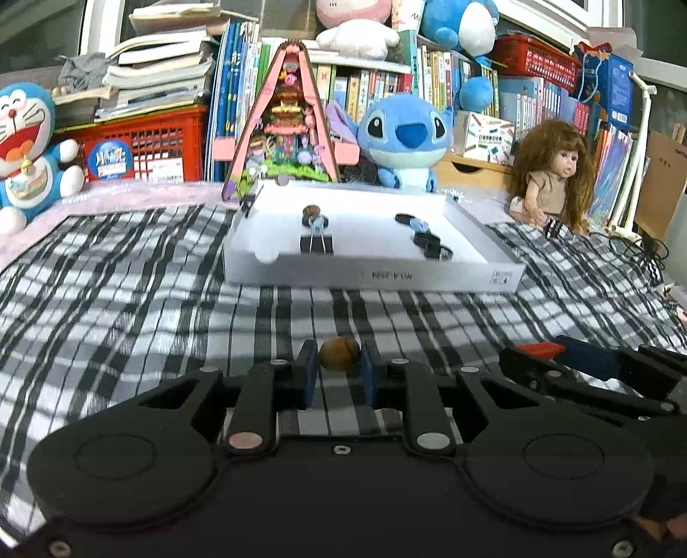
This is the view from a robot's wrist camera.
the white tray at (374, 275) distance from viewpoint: 28 centimeters.
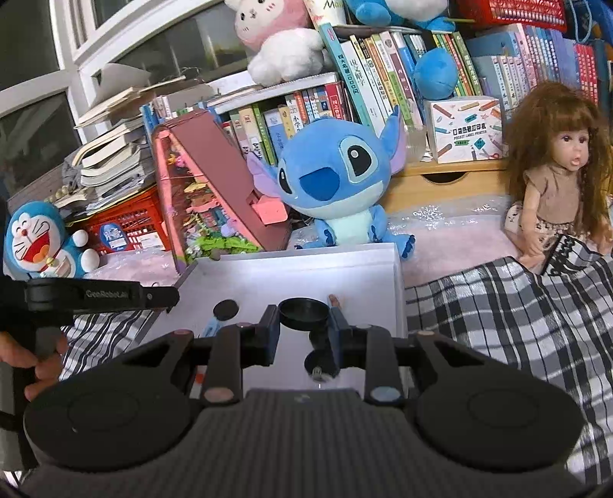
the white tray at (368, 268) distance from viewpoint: 34 centimeters.
